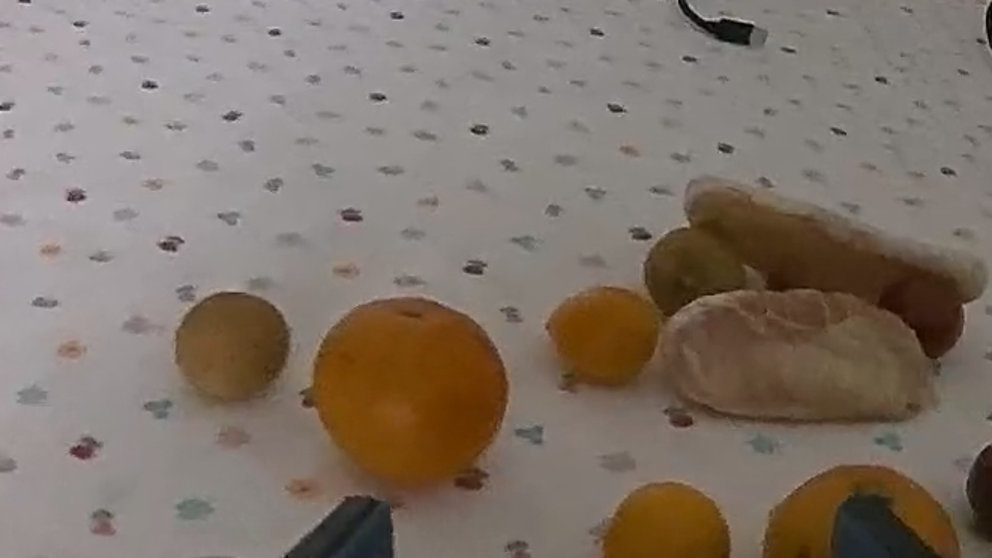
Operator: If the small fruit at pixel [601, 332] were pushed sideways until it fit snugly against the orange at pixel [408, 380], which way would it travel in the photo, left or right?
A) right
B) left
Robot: B)
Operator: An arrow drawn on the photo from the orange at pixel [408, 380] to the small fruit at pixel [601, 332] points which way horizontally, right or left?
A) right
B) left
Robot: A)
